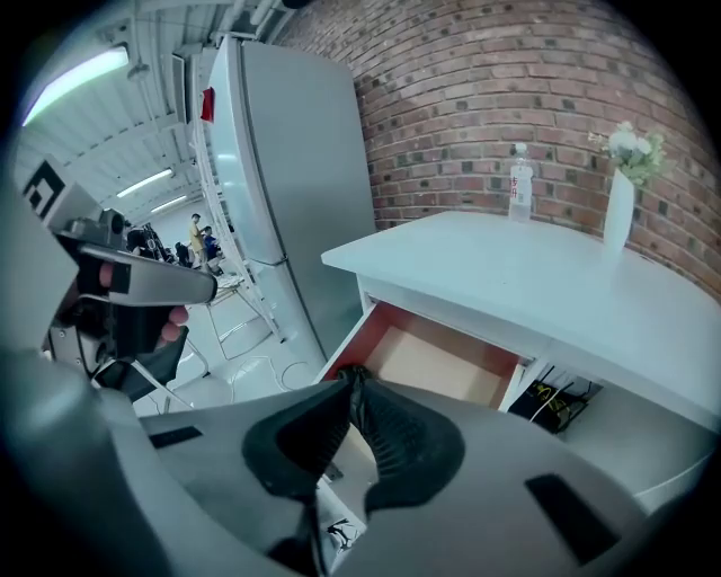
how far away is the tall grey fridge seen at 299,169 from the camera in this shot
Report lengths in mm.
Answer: 463 mm
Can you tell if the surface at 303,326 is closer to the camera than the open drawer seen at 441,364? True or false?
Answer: false
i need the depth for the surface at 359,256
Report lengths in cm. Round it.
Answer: 26 cm
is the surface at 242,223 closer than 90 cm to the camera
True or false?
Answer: true
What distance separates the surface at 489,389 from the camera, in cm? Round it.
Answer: 24 cm
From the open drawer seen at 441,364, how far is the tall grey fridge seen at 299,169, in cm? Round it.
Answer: 67 cm
